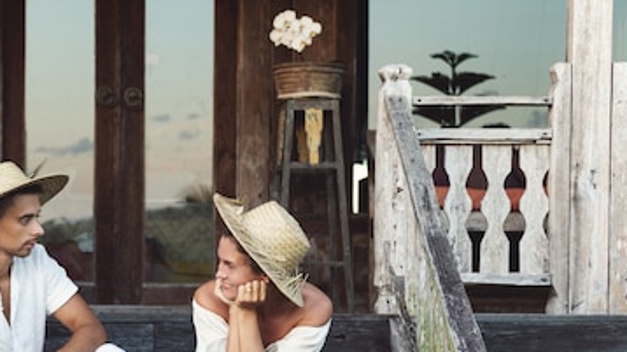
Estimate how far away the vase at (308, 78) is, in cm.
723.8
